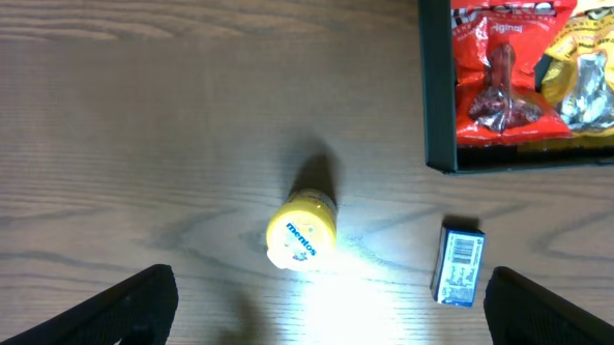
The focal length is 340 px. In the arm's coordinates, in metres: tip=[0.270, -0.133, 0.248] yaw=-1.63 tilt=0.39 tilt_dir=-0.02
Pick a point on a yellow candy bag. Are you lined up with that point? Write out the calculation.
Yellow candy bag: at (609, 29)
Spot straight below the gripper: (330, 179)
Offset right in the image ≈ 0.226 m
Offset up in the image ≈ 0.135 m
Image right, in the arm's axes = (cos(yaw), sin(yaw)) = (cos(-1.63), sin(-1.63)) = (-0.059, -0.998)
Image up, in the arm's axes = (-sin(yaw), cos(yaw)) = (0.998, -0.059)
Move = offset right × image right + offset up × image up = 0.226 × (-0.059, -0.998) + 0.135 × (0.998, -0.059) = (0.121, -0.234) m
New position = tip + move = (0.270, -0.133) + (0.121, -0.234) = (0.391, -0.367) m
Distance to move = √(0.121² + (-0.234)²) = 0.263 m
Lined up (within 0.02 m)? 0.263 ≥ 0.02, so no
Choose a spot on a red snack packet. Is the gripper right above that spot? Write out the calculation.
Red snack packet: at (509, 12)
Spot straight below the gripper: (330, 179)
Offset right in the image ≈ 0.150 m
Offset up in the image ≈ 0.151 m
Image right, in the arm's axes = (cos(yaw), sin(yaw)) = (cos(-1.63), sin(-1.63)) = (-0.059, -0.998)
Image up, in the arm's axes = (-sin(yaw), cos(yaw)) = (0.998, -0.059)
Move = offset right × image right + offset up × image up = 0.150 × (-0.059, -0.998) + 0.151 × (0.998, -0.059) = (0.142, -0.159) m
New position = tip + move = (0.270, -0.133) + (0.142, -0.159) = (0.412, -0.292) m
Distance to move = √(0.142² + (-0.159)²) = 0.213 m
Lined up (within 0.02 m)? 0.213 ≥ 0.02, so no
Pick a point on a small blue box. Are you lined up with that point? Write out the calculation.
Small blue box: at (462, 242)
Spot straight below the gripper: (330, 179)
Offset right in the image ≈ 0.132 m
Offset up in the image ≈ -0.057 m
Image right, in the arm's axes = (cos(yaw), sin(yaw)) = (cos(-1.63), sin(-1.63)) = (-0.059, -0.998)
Image up, in the arm's axes = (-sin(yaw), cos(yaw)) = (0.998, -0.059)
Move = offset right × image right + offset up × image up = 0.132 × (-0.059, -0.998) + (-0.057) × (0.998, -0.059) = (-0.065, -0.128) m
New position = tip + move = (0.270, -0.133) + (-0.065, -0.128) = (0.205, -0.261) m
Distance to move = √((-0.065)² + (-0.128)²) = 0.144 m
Lined up (within 0.02 m)? 0.144 ≥ 0.02, so no
